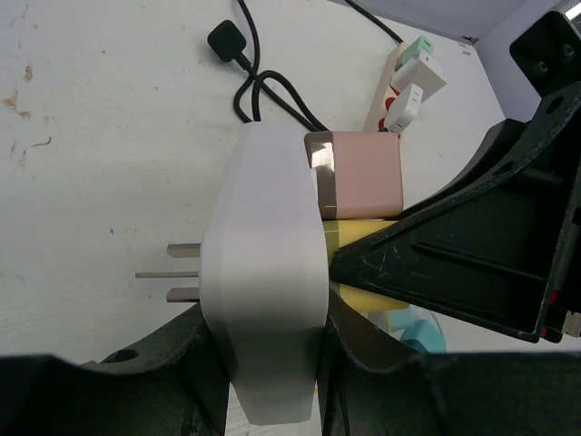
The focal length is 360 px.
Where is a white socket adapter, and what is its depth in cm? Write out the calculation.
Pixel: (422, 72)
Edges: (405, 64), (432, 94)
Apparent size = √((432 - 405)² + (94 - 64)²) = 40 px
True size ≈ 5.6 cm
Distance = focal length × true size / apparent size = 360 × 5.6 / 40 = 50.4 cm
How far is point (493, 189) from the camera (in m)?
0.142
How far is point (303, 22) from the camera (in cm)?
50.3
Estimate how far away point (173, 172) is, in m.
0.334
